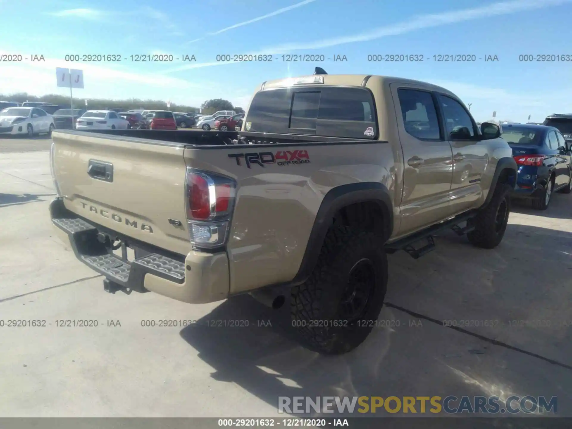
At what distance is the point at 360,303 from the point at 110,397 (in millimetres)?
1873

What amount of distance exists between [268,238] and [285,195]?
0.89 feet

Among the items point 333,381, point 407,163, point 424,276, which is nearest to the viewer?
point 333,381

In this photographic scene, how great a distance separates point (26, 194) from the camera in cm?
834

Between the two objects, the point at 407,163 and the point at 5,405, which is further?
the point at 407,163

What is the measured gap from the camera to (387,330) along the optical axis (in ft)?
12.3

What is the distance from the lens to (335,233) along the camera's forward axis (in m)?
3.19

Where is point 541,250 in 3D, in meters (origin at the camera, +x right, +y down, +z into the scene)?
(3.48, 0.49, 6.04)

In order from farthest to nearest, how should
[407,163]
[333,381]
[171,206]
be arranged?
[407,163], [333,381], [171,206]

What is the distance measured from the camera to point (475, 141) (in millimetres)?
4934

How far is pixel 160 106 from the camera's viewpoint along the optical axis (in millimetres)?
75188

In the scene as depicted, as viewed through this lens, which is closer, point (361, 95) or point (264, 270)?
point (264, 270)

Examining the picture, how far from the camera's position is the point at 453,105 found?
4875 mm

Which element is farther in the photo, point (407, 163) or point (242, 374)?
point (407, 163)

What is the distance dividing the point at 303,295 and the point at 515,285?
115 inches

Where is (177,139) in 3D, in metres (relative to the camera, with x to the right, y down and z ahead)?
(-1.11, -0.77, 4.55)

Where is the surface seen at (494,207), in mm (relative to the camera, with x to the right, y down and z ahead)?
(2684, -90, 5723)

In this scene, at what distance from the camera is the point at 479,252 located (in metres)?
5.88

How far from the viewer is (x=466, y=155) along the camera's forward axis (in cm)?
480

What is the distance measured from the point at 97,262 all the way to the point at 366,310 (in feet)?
6.69

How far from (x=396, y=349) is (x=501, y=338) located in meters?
0.92

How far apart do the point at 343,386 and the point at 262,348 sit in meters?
0.73

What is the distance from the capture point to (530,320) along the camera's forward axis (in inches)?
157
